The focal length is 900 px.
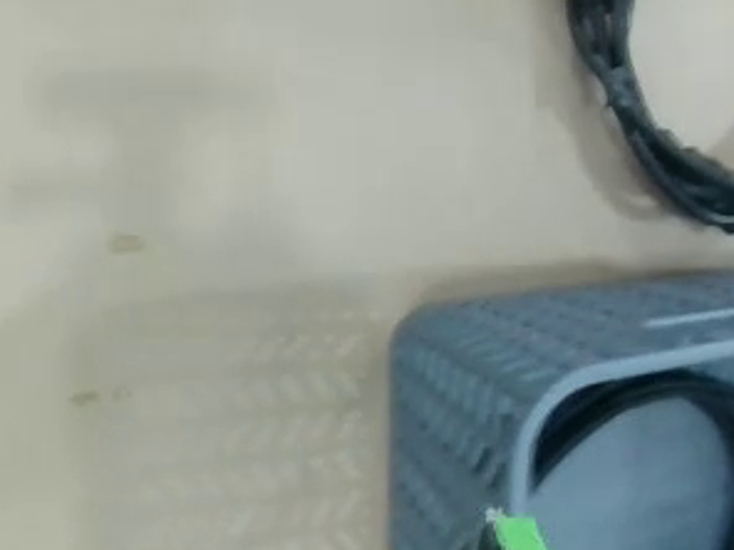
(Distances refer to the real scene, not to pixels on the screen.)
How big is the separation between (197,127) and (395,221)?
8.2 cm

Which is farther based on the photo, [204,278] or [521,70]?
[521,70]

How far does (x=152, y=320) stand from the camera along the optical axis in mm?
317

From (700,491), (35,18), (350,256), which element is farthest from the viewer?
(700,491)

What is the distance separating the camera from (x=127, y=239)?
1.015 ft

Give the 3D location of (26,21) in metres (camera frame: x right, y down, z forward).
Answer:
(-0.116, -0.088, 0.286)

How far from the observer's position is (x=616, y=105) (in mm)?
338

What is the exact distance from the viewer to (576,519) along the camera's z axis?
15.20 inches

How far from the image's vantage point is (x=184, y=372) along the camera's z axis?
32.4 cm

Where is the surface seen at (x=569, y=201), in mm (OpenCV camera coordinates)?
(82, -30, 360)

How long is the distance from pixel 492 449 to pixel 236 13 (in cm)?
17.3

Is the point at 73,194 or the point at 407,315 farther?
the point at 407,315

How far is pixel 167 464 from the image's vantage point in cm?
32.7

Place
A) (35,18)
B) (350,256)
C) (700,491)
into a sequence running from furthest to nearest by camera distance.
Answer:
(700,491)
(350,256)
(35,18)

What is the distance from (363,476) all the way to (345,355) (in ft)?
0.168

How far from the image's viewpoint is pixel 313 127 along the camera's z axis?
12.72 inches

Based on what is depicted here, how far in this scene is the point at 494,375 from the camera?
0.264m

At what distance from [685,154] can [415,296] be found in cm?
12.3

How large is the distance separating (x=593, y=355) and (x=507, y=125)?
12.6 cm

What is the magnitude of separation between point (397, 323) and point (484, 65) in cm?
10.5

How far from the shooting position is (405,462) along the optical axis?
33.3 cm

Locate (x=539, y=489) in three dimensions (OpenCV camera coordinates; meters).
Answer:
(0.075, 0.092, 0.376)
